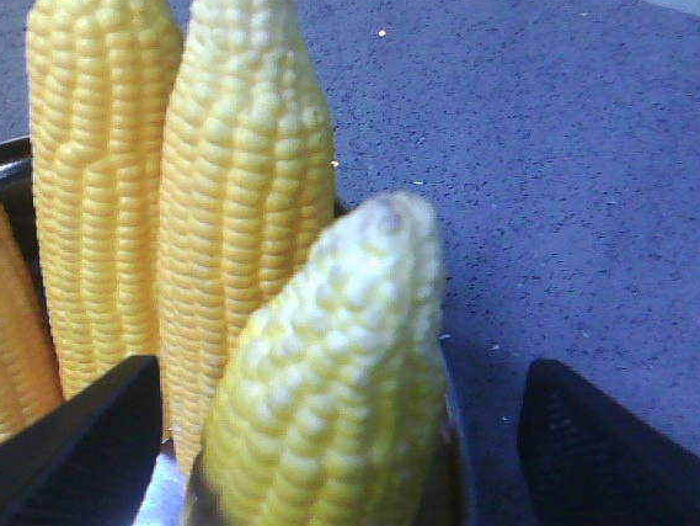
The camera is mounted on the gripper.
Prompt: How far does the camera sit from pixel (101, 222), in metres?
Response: Approximately 0.175 metres.

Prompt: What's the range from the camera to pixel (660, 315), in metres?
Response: Somewhere near 0.307 metres.

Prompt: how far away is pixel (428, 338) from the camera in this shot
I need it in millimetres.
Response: Roughly 92 millimetres.

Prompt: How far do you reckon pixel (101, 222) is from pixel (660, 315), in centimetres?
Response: Just about 26.4 centimetres.

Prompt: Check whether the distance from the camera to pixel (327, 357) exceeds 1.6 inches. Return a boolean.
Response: True

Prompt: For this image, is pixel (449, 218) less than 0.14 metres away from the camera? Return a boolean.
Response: False

